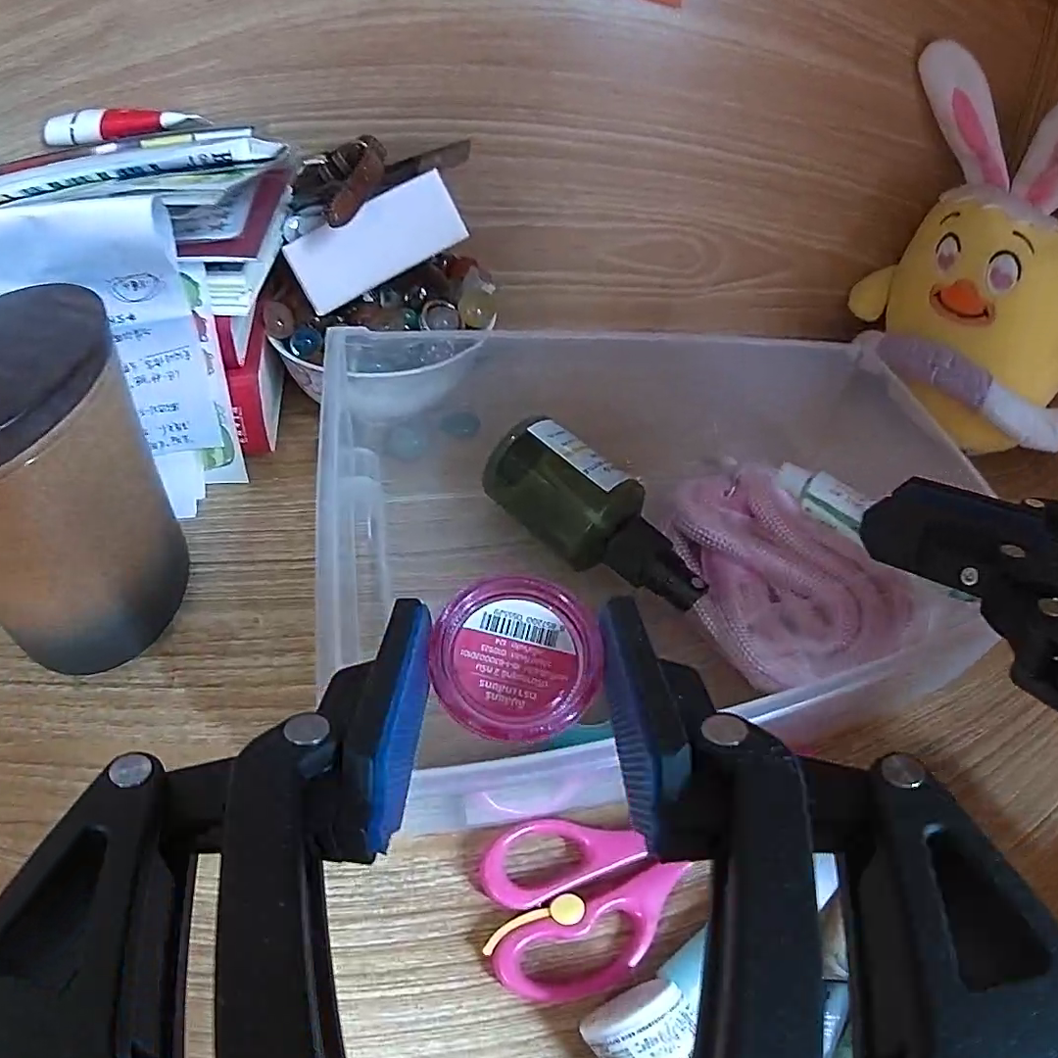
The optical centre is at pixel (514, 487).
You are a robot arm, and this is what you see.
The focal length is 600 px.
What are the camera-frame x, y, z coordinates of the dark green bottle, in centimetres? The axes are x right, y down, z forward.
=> (1.7, 1.0, 21.7)
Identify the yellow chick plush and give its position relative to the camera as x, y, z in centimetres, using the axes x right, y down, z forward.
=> (28.1, -9.5, 27.2)
